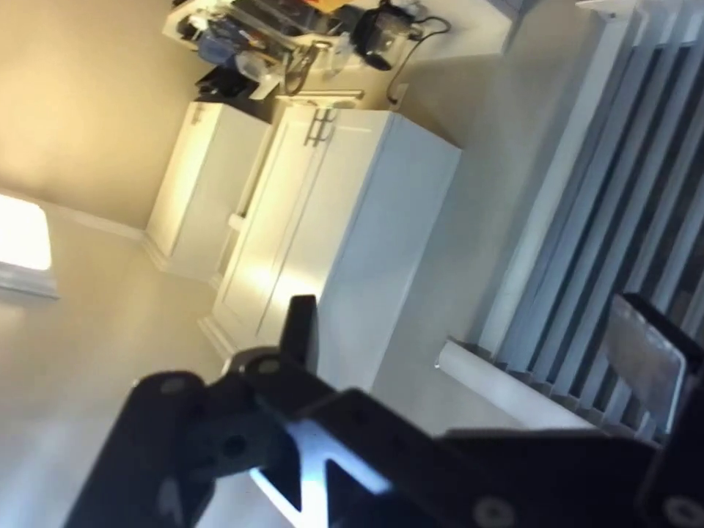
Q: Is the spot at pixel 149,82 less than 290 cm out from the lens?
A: no
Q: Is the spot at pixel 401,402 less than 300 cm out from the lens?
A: yes
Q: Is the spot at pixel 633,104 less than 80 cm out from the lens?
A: no
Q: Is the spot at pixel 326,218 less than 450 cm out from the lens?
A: yes
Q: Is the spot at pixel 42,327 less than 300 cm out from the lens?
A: yes
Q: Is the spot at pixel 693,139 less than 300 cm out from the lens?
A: yes
